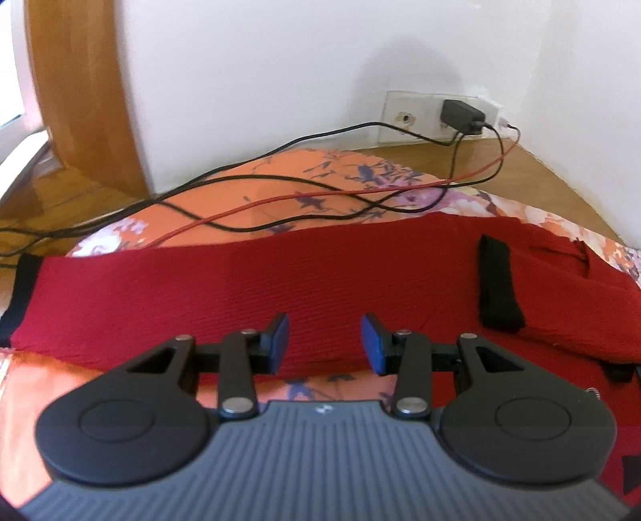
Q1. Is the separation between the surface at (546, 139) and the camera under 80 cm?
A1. Yes

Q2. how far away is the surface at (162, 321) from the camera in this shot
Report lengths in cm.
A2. 19.4 cm

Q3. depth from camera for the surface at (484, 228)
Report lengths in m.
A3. 0.307 m

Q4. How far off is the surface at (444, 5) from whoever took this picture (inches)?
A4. 11.7 in

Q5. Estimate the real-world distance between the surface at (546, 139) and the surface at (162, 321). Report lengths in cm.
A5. 76.8 cm

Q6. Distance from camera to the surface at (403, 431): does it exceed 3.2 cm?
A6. Yes

